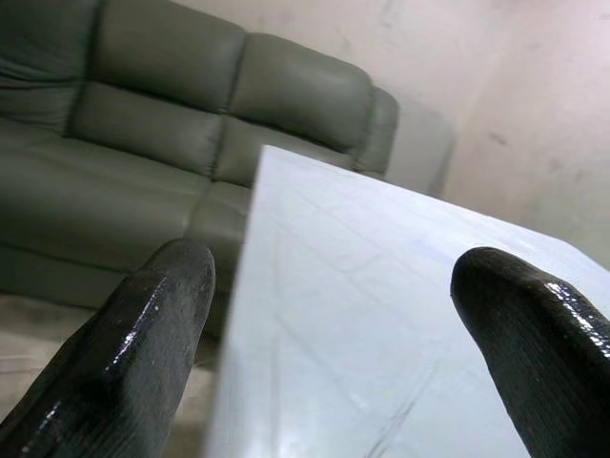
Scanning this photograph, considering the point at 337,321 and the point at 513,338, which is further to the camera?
the point at 337,321

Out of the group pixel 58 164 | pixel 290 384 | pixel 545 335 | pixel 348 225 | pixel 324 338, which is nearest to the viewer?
pixel 545 335

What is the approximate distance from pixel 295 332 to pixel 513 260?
0.664 ft

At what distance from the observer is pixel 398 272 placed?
0.429 m

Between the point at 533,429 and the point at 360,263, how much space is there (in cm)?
34.5

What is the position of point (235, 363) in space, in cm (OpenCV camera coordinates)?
(-4.4, 7.7, 22.3)

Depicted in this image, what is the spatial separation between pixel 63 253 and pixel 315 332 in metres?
0.900

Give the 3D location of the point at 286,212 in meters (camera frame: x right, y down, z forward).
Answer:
(-0.031, -0.021, 0.483)

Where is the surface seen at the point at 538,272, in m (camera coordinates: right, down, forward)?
(0.046, 0.009, 0.079)

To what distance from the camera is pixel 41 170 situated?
36.84 inches

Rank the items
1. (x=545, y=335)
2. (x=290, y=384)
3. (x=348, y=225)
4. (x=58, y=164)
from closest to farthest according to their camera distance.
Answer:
(x=545, y=335), (x=290, y=384), (x=348, y=225), (x=58, y=164)

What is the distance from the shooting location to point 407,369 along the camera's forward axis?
0.276m

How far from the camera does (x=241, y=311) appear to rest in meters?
0.270

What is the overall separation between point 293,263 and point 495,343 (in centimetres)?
28.6

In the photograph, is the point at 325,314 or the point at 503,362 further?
the point at 325,314

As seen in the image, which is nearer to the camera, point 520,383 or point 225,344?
point 520,383

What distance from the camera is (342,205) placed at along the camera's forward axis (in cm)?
59.0

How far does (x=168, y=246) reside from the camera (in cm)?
9.3

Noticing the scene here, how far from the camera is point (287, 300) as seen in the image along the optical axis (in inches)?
11.92

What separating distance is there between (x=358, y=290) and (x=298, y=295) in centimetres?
6.9

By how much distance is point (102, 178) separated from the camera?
1022mm

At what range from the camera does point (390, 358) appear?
0.283 metres

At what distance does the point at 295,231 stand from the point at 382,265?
0.104 m
